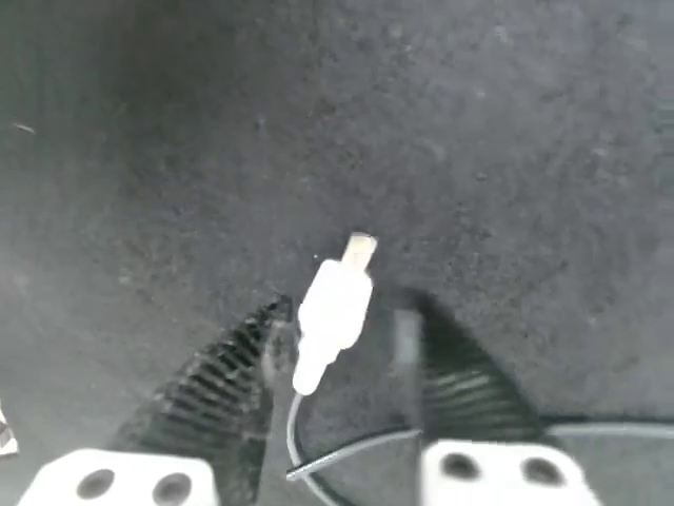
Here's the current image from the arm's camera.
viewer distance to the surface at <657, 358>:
12.2 centimeters.
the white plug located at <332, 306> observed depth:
12.0 centimeters.
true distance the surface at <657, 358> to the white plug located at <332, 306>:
8.4 centimeters.
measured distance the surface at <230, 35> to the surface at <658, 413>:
14.6 centimeters.
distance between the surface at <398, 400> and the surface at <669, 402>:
7.3 centimeters.
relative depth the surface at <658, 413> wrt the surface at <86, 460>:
5.6 centimeters.
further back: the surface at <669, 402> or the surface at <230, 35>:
The surface at <669, 402>.
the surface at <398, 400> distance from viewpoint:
14.8 centimeters.
